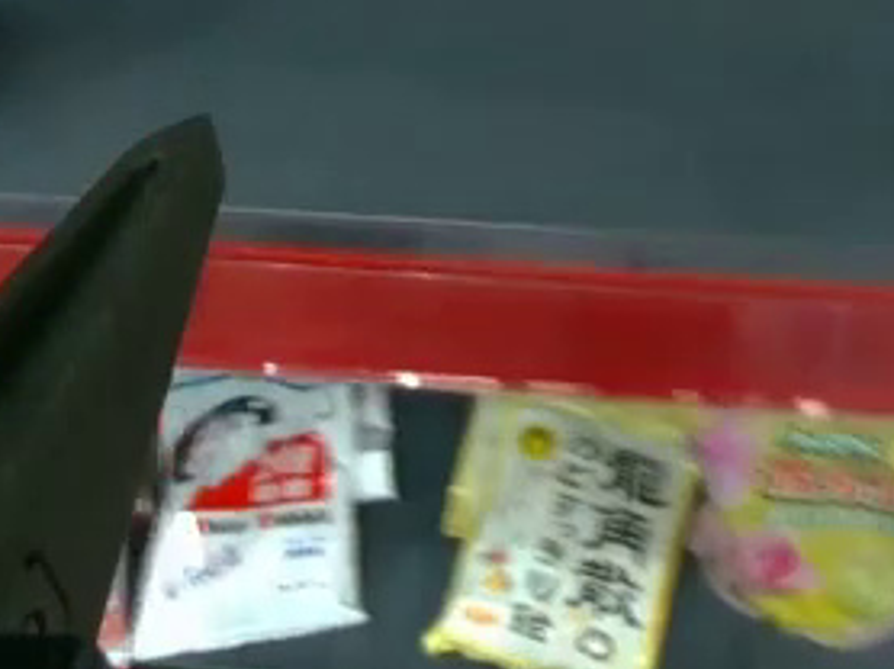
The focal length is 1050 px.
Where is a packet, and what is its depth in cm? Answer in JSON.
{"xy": [567, 558], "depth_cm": 65.3}
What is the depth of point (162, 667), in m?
0.618
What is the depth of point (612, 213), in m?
0.287
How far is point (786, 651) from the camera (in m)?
0.641
